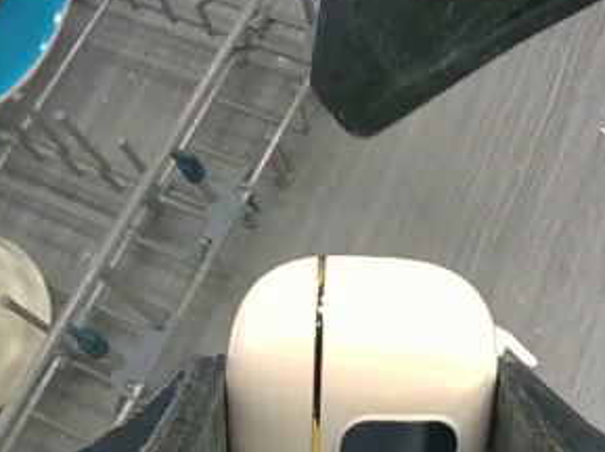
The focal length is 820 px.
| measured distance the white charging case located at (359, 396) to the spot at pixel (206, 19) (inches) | 16 |
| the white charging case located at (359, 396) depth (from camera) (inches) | 5 |
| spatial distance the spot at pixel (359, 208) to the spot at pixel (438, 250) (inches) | 2 |
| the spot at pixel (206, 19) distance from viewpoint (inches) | 20 |
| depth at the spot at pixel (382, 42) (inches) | 4 |
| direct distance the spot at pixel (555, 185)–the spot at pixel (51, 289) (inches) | 11 |
